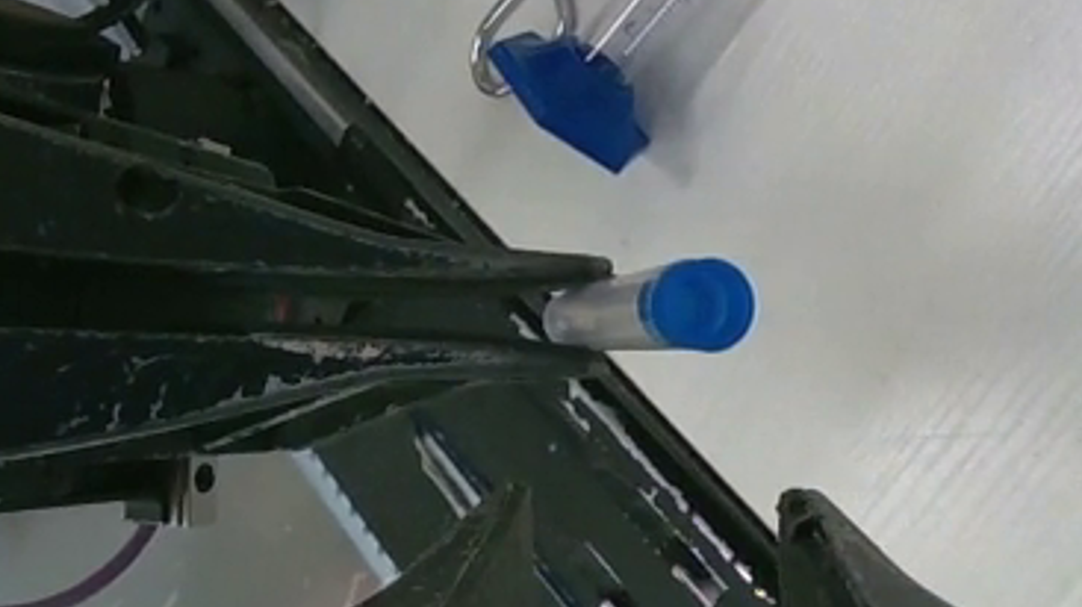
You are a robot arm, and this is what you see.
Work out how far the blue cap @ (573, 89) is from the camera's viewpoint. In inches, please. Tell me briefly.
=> About 12.9 inches from the camera.
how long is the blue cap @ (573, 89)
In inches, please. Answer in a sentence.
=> I make the blue cap @ (573, 89) about 2.0 inches.
